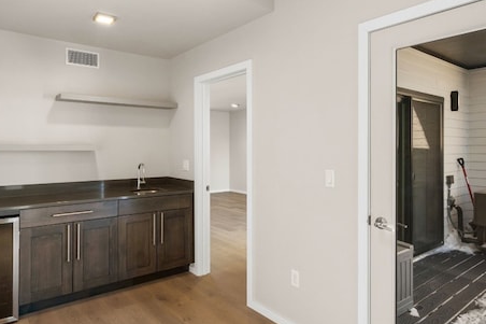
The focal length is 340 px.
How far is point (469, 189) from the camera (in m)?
1.800
